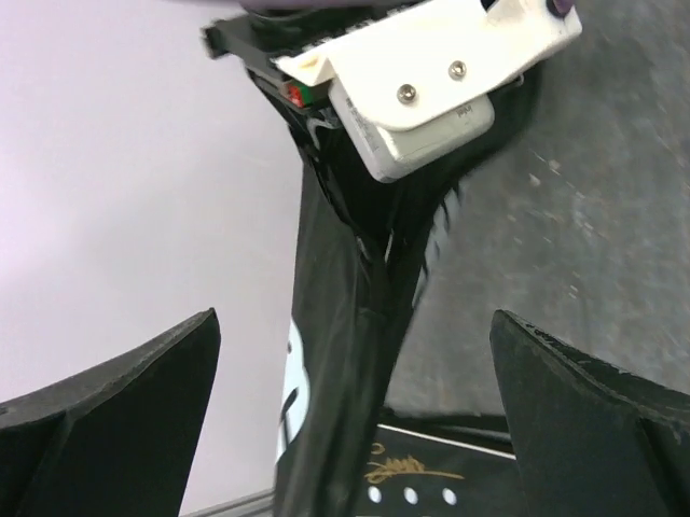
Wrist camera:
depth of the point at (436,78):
0.139 metres
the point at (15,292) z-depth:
0.555 metres
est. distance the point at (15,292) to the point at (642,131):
0.682 metres
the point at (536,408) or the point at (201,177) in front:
The point at (536,408)
